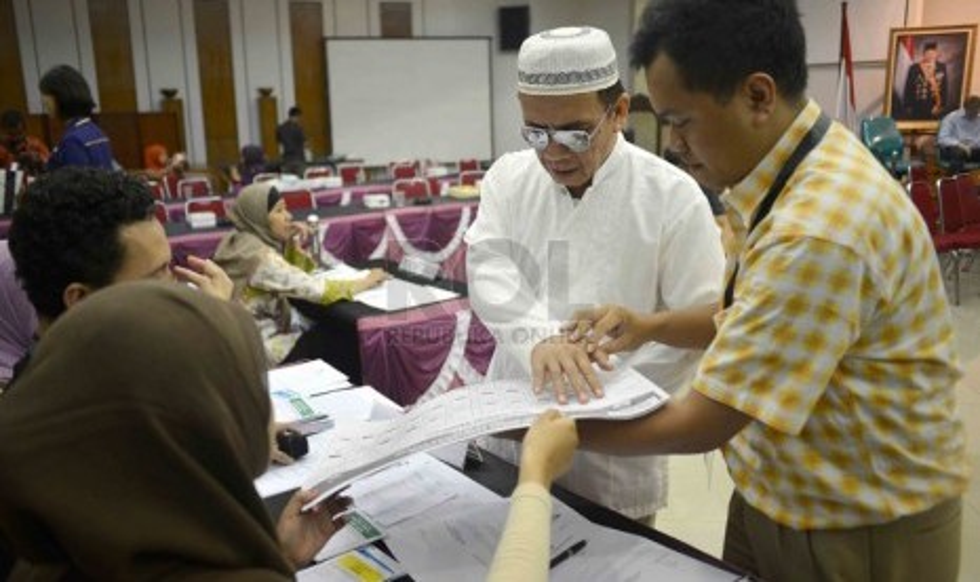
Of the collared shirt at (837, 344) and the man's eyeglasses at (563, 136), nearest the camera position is the collared shirt.
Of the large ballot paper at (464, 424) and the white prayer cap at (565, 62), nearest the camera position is the large ballot paper.
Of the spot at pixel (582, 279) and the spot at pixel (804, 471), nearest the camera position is the spot at pixel (804, 471).
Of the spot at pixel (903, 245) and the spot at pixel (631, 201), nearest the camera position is the spot at pixel (903, 245).
